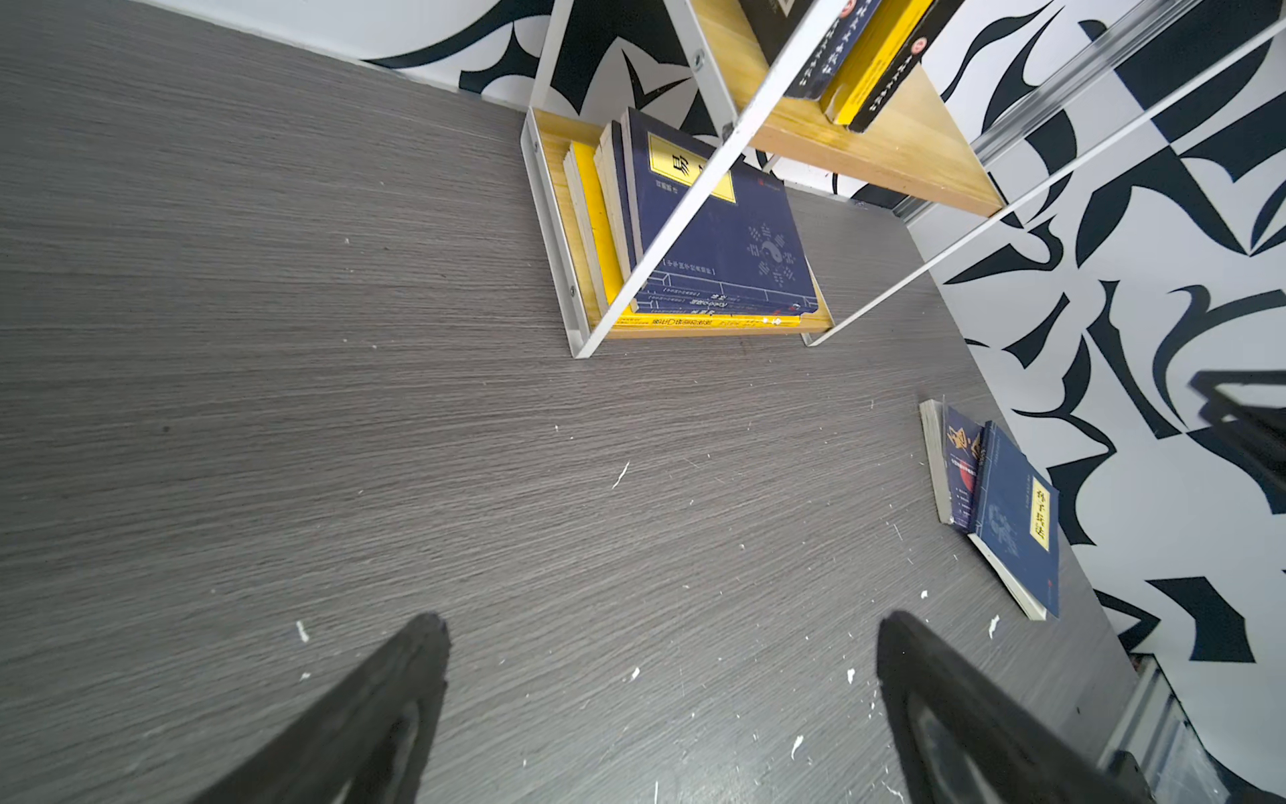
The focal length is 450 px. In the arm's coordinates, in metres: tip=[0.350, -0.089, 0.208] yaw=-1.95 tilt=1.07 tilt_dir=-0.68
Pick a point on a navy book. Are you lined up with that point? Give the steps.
Navy book: at (734, 258)
Going straight down, the gripper lands at: (483, 660)
Error right in the picture ≈ 0.135 m
Error up in the picture ≈ 0.265 m
Picture right, in the arm's axes = (cos(yaw), sin(yaw)) = (cos(-1.95), sin(-1.95)) = (-0.370, -0.929)
Picture up, in the arm's axes = (-sin(yaw), cos(yaw)) = (0.929, -0.370)
Move = error right · picture right + error up · picture up = 0.135 · (-0.370, -0.929) + 0.265 · (0.929, -0.370) = (0.196, -0.223) m
Target = tip + move = (0.350, -0.089) + (0.196, -0.223) = (0.546, -0.312) m
Distance to move = √(0.196² + (-0.223)²) = 0.297 m
Lined up (within 0.02 m)? 0.297 ≥ 0.02, so no
